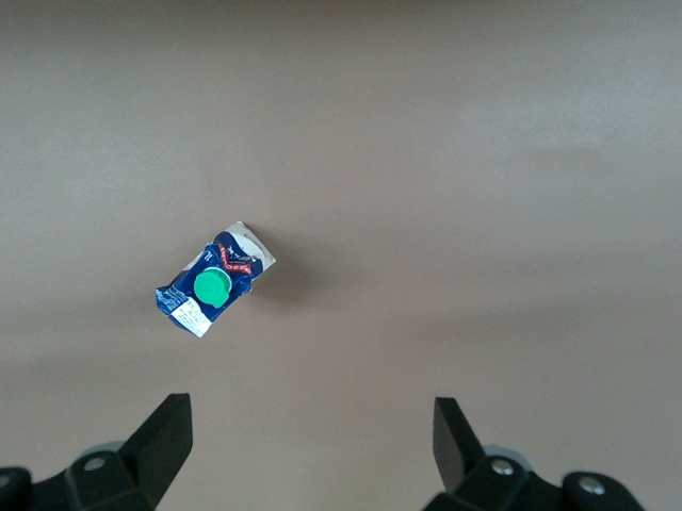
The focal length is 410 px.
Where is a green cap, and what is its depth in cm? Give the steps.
Pixel: (211, 282)
Edge pixels: (204, 302), (221, 269)
Apparent size = sqrt((221 - 204)**2 + (302 - 269)**2) = 37 px
Real size ~ 3.4 cm
Depth = focal length * real size / apparent size = 410 * 3.4 / 37 = 37.7 cm
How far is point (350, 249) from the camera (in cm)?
57.4
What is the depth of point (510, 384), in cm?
61.1
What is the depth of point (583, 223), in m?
0.58
